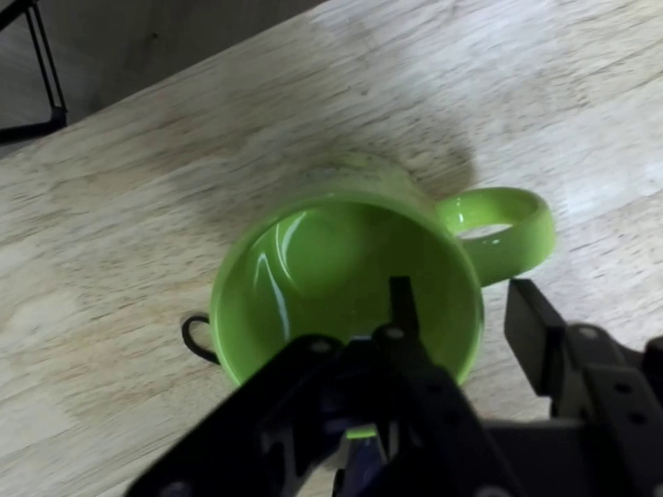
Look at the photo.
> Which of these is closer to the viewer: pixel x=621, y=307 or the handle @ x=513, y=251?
handle @ x=513, y=251
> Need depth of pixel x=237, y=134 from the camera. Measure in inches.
9
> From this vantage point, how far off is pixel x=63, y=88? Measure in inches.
36
